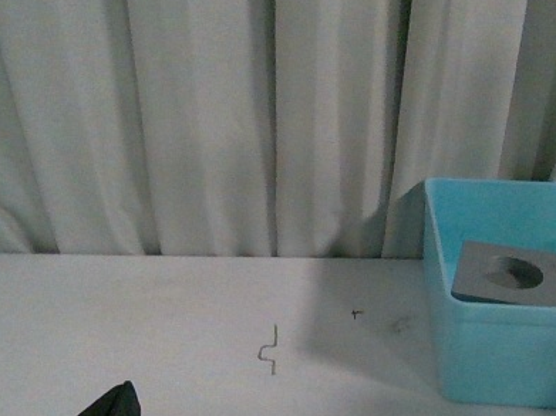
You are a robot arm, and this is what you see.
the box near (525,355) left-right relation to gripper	right
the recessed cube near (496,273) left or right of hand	right
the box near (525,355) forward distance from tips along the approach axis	26 centimetres
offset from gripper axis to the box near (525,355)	right: 16 centimetres, down: 20 centimetres
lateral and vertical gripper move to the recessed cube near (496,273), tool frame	right: 16 centimetres, down: 18 centimetres
